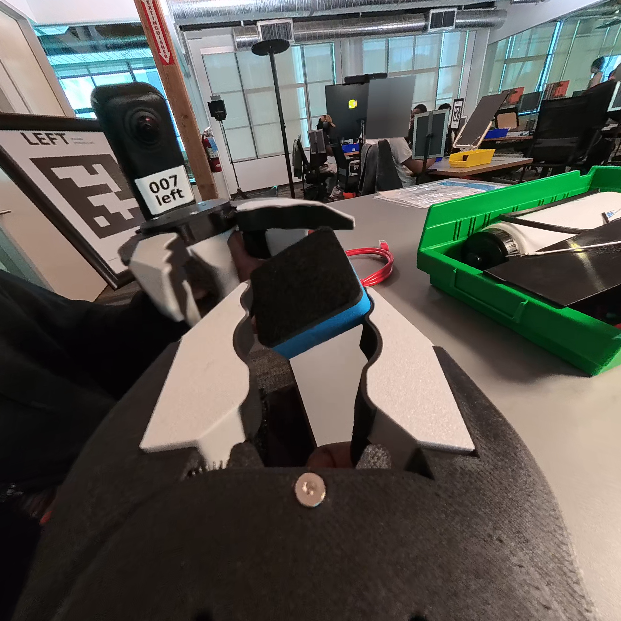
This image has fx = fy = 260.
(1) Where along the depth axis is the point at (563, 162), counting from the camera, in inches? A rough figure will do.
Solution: 115 in
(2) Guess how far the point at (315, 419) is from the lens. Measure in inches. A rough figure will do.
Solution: 8 in
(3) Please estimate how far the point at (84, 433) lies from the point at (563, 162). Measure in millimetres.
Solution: 4412 mm
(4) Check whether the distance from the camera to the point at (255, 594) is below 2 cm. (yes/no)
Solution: no
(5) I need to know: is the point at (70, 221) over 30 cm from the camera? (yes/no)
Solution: yes
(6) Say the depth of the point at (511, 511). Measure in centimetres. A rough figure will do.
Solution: 5 cm
